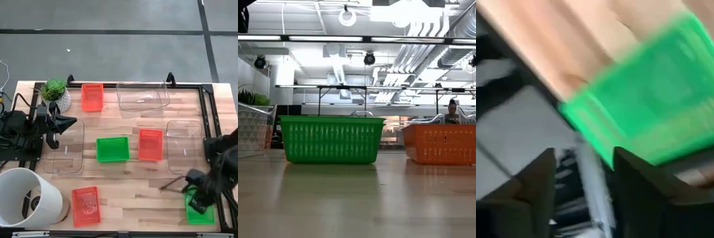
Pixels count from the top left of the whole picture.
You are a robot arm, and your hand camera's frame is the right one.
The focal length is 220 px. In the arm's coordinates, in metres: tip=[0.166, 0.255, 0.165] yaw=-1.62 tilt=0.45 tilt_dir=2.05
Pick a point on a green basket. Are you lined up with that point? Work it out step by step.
Green basket: at (666, 113)
Spot straight below the gripper: (633, 60)
Offset right in the image ≈ 0.050 m
Offset up in the image ≈ -0.059 m
Image right, in the arm's axes = (cos(yaw), sin(yaw)) = (cos(-1.62), sin(-1.62)) = (-0.049, -0.999)
Image up, in the arm's axes = (-sin(yaw), cos(yaw)) = (0.999, -0.049)
Move = offset right × image right + offset up × image up = 0.050 × (-0.049, -0.999) + (-0.059) × (0.999, -0.049) = (-0.061, -0.047) m
Goal = tip + move = (0.166, 0.255) + (-0.061, -0.047) = (0.105, 0.208) m
Length of the move = √((-0.061)² + (-0.047)²) = 0.077 m
Lined up (within 0.02 m)? 0.077 ≥ 0.02, so no
